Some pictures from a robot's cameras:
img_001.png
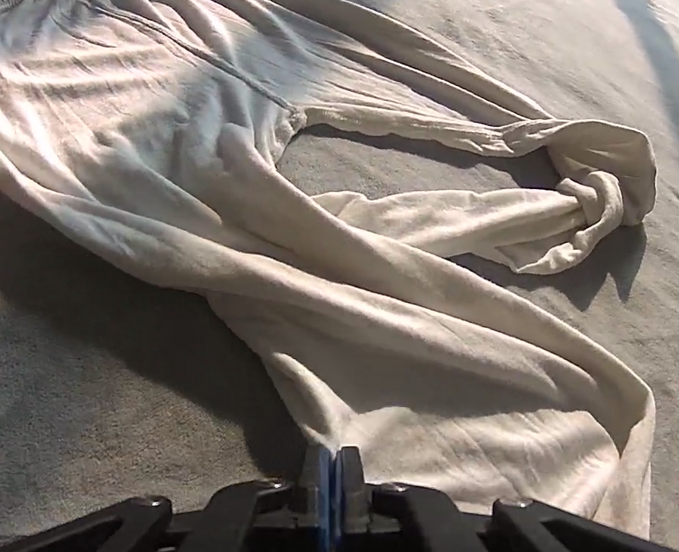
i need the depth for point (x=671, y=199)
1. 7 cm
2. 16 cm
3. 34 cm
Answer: 3
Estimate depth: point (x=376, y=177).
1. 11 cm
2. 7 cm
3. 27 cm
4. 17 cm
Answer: 3
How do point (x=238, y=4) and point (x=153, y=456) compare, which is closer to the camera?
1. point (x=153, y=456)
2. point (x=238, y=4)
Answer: 1
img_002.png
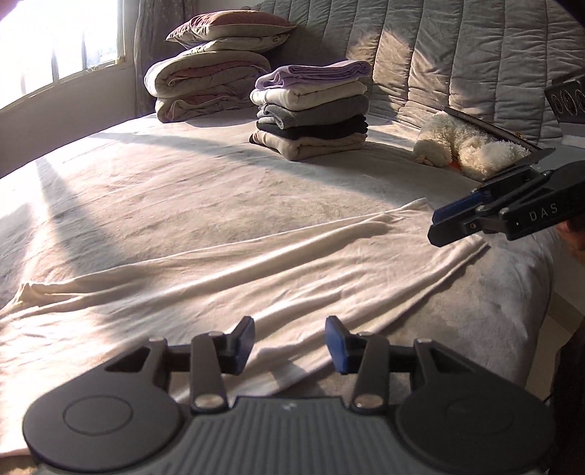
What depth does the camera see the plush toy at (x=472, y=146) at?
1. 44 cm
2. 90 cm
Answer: 1
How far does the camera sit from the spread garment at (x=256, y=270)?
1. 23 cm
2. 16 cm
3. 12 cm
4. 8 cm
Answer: 1
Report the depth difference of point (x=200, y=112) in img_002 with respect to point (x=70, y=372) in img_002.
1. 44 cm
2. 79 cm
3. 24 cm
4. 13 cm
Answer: 2
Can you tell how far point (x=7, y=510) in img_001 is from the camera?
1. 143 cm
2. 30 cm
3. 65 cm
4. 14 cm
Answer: 4
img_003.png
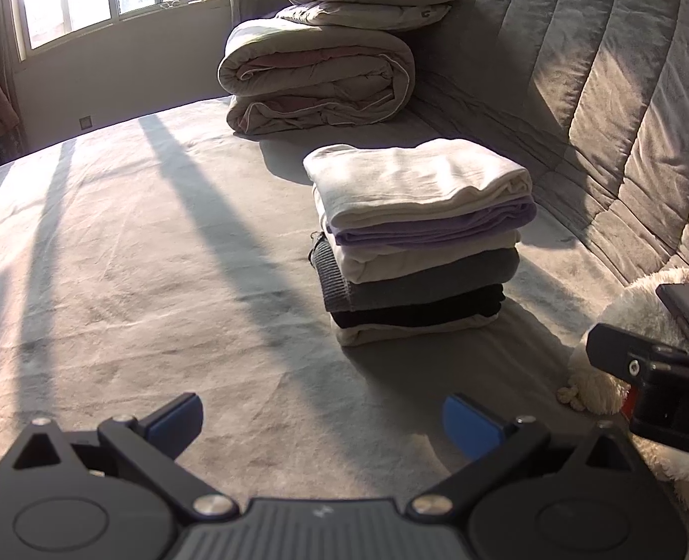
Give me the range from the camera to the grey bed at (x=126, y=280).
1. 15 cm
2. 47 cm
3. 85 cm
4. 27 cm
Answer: 2
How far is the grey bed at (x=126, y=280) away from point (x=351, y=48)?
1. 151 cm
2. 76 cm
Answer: 2
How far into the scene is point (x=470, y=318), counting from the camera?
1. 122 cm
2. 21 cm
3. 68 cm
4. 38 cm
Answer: 4
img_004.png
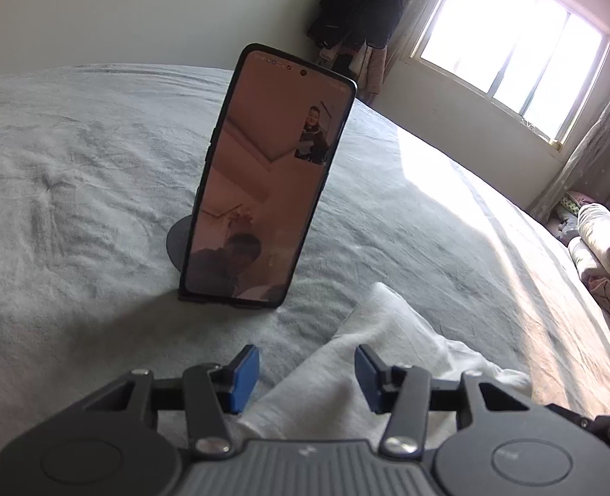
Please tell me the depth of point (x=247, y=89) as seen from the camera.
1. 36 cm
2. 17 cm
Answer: 2
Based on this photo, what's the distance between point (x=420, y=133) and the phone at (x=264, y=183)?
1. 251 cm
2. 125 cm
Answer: 1
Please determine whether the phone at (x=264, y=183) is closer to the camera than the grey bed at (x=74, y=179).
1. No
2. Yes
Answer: 2
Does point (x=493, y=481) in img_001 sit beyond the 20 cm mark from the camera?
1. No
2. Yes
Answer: 1
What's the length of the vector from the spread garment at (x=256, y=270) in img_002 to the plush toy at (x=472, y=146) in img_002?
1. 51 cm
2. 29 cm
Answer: 1
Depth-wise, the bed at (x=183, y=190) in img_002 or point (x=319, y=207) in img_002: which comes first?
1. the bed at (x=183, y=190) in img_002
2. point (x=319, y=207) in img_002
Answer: 2
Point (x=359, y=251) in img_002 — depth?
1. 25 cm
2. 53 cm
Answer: 1
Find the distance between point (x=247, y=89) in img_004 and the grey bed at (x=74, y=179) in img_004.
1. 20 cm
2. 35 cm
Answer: 1
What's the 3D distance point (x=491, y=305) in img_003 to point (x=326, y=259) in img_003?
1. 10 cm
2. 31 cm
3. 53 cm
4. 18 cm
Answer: 4
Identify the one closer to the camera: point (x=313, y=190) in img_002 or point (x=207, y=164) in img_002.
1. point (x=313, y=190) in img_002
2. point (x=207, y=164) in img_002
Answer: 1
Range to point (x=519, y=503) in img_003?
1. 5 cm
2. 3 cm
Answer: 1
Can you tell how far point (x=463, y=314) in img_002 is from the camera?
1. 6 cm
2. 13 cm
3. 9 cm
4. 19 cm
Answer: 4
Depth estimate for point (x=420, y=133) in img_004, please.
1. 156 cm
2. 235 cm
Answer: 2
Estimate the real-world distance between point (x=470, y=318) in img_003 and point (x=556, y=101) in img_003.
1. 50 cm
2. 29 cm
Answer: 1
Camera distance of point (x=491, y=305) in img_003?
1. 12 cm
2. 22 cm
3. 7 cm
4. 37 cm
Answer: 4
